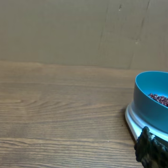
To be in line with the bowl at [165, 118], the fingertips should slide 0.167 m right.
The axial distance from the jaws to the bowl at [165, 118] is 0.135 m.
